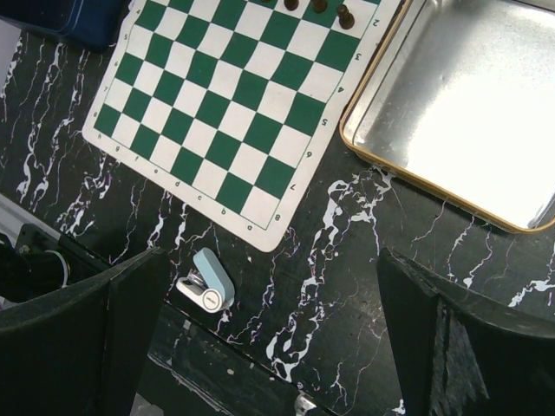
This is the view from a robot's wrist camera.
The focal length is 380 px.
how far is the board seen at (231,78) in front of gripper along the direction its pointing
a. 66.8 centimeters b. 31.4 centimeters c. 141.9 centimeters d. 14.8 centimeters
b.

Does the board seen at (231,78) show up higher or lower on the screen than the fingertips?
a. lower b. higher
b.

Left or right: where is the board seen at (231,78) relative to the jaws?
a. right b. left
b.

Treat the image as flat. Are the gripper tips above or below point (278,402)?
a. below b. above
b.

